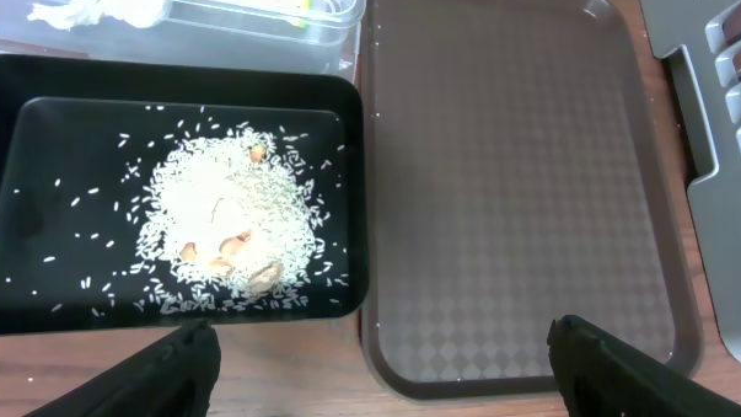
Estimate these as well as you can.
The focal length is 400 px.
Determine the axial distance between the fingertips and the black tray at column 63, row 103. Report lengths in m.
0.237
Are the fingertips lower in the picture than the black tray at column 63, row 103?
yes
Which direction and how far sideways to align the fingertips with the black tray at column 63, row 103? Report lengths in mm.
249 to the left
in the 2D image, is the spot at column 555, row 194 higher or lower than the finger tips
higher
